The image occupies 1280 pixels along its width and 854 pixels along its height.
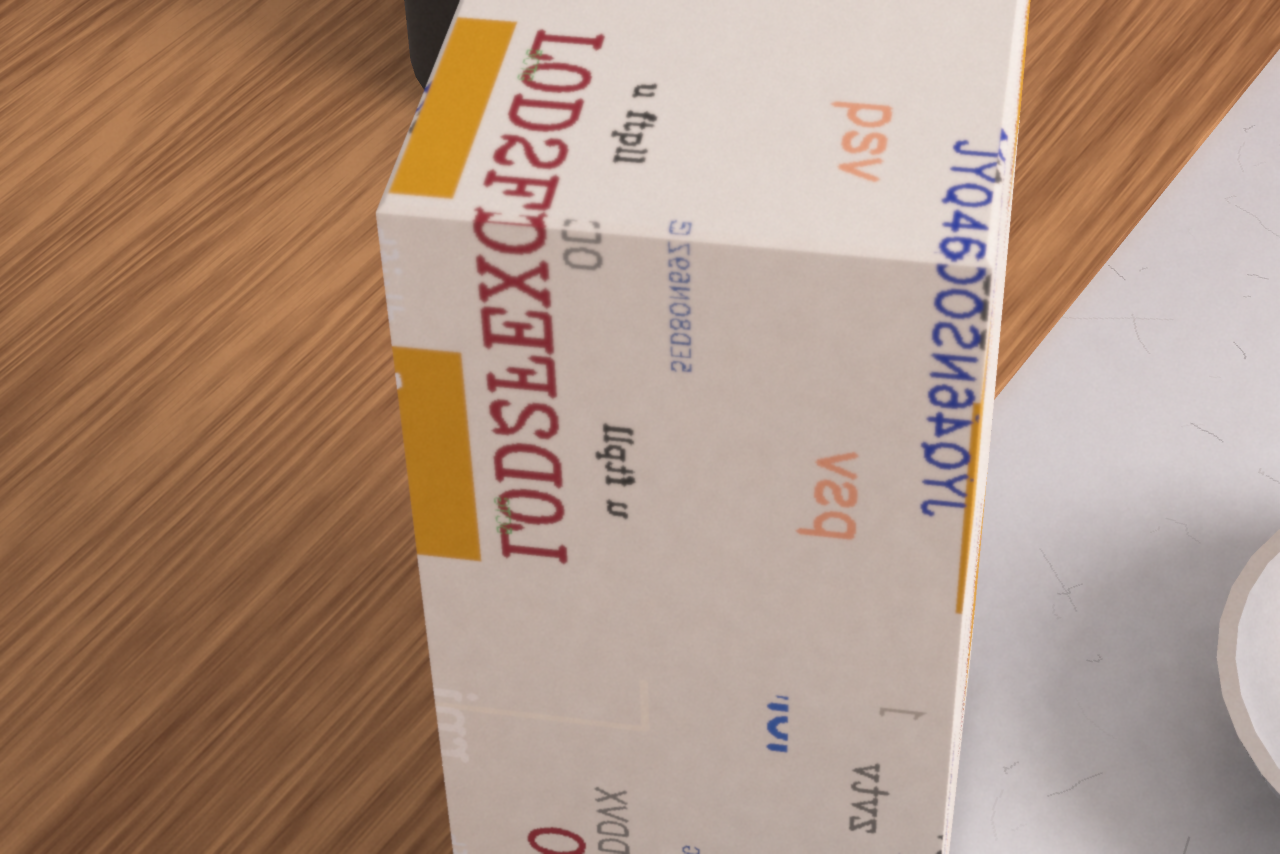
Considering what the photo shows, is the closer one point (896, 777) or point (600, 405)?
point (600, 405)

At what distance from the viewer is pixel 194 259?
0.535 meters

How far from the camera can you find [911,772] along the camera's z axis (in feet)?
1.051

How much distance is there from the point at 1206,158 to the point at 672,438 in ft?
0.973

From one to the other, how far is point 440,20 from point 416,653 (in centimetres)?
16.1

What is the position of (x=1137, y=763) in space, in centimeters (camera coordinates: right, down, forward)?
(8.3, 5.6, 43.5)

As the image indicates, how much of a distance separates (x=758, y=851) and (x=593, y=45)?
109mm

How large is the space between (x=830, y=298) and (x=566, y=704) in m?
0.076

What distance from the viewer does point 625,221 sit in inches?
10.64

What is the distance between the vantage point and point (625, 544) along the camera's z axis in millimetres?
302

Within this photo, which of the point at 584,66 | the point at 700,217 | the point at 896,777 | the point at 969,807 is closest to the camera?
the point at 700,217

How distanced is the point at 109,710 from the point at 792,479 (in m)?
0.195

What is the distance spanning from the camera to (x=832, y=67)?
289mm

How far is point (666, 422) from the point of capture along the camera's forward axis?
0.287m

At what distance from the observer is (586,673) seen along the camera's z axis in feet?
1.045

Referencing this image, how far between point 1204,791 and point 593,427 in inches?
7.17

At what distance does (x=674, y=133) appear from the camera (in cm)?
28.1

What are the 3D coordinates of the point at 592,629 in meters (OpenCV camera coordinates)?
(-0.006, 0.024, 0.313)

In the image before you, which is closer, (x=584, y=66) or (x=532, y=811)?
(x=584, y=66)

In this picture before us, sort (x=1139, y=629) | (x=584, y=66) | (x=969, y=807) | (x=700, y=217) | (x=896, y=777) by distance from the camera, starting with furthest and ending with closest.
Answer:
(x=1139, y=629) → (x=969, y=807) → (x=896, y=777) → (x=584, y=66) → (x=700, y=217)

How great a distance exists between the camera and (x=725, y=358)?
279 millimetres

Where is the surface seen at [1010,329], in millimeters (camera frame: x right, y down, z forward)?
(73, -19, 513)

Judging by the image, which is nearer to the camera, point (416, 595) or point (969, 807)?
point (969, 807)
